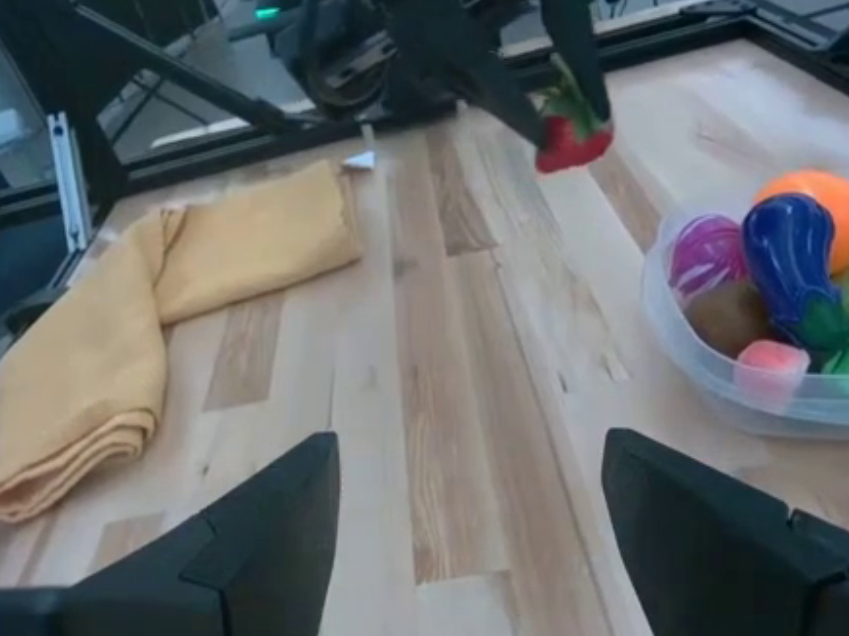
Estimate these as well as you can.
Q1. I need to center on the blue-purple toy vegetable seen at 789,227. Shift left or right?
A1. Right.

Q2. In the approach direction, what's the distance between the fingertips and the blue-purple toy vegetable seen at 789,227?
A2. Around 18.2cm.

